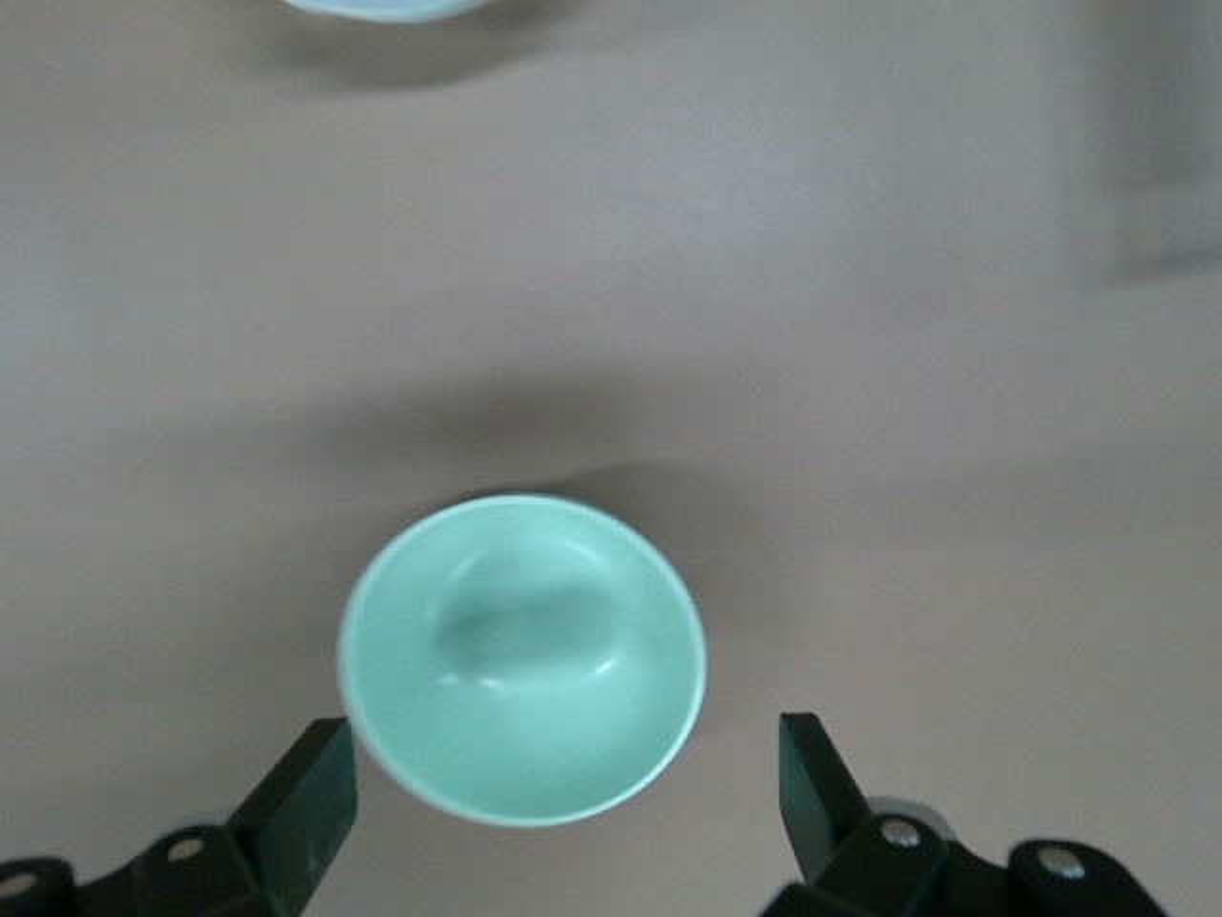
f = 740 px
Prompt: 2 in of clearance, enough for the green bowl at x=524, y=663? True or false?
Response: false

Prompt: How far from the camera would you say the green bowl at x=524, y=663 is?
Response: roughly 32.4 cm

